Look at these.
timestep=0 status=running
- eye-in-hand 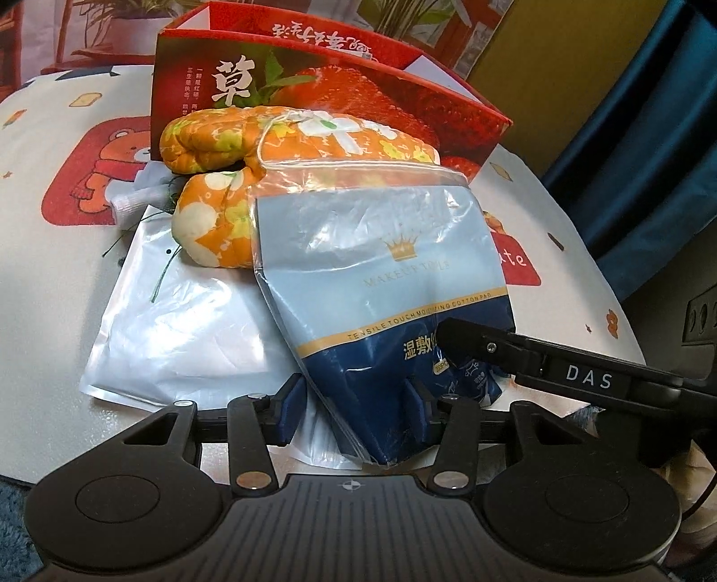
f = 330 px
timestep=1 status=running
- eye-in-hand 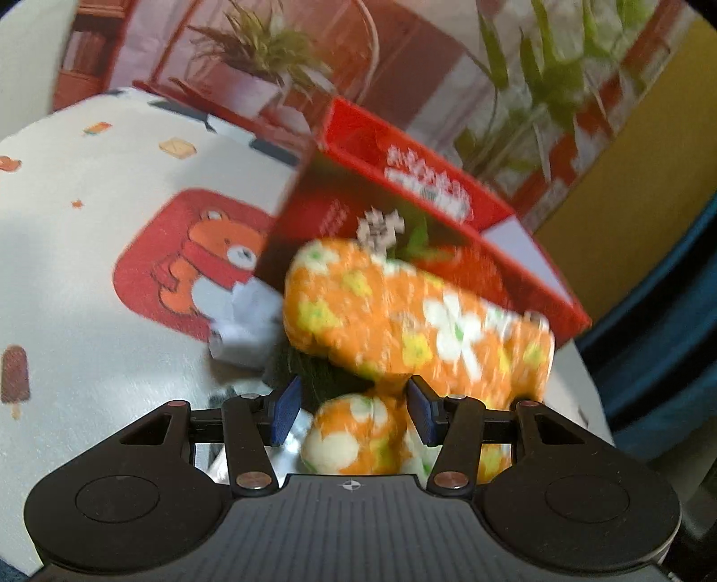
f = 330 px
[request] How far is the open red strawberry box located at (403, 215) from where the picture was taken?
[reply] 0.200 meters.
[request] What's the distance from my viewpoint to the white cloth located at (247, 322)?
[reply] 0.195 meters.
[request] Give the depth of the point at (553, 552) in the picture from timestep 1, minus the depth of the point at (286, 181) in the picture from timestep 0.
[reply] -0.113 meters.
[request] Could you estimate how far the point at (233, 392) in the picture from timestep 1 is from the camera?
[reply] 0.177 meters.
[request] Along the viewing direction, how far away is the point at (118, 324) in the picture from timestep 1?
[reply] 0.168 meters.
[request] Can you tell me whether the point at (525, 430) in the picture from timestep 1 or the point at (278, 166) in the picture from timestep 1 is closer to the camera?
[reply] The point at (525, 430) in the picture from timestep 1.
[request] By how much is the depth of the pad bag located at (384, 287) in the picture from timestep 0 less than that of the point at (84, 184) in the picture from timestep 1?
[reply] 0.064 meters.
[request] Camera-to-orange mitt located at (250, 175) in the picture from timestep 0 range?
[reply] 0.152 meters.
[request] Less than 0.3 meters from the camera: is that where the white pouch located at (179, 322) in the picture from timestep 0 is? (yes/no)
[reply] Yes.
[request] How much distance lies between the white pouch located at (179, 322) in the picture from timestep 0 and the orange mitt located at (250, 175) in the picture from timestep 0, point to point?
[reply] 0.079 meters.
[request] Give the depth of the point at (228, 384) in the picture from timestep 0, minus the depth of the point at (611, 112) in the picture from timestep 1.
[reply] -0.340 meters.
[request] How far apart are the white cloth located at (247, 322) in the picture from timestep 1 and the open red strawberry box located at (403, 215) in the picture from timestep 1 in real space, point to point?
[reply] 0.116 meters.
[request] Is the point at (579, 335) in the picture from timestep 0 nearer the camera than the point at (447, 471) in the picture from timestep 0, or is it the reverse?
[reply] The point at (447, 471) in the picture from timestep 0.
